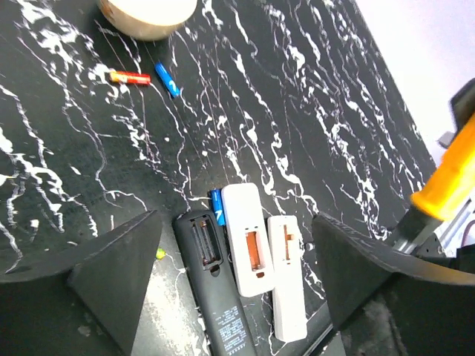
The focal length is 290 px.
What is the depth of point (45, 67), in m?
0.29
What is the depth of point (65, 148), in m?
0.28
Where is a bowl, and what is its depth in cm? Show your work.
Location: (145, 11)
Opposite edges: (107, 20), (186, 20)
Size in pixels = 186 - 107 = 79 px
Actual size ≈ 8.3 cm
Depth = focal length × actual size / size in pixels = 290 × 8.3 / 79 = 30.5 cm
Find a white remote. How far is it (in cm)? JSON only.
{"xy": [249, 237], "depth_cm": 34.5}
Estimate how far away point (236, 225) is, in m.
0.34
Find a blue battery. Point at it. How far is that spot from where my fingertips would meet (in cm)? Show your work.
Where the fingertips would meet: pixel (234, 218), depth ≈ 14.9 cm
Blue battery: pixel (217, 205), depth ≈ 34.3 cm
Ahead = object depth - fingertip depth = 34.3 - 14.9 = 19.4 cm
Right of the fingertips ≈ -2.3 cm
Down from the fingertips ≈ 1.0 cm
Distance = √(ahead² + right² + down²) = √(19.4² + (-2.3)² + 1.0²) = 19.6 cm
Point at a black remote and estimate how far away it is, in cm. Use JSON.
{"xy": [215, 289], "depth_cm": 30.9}
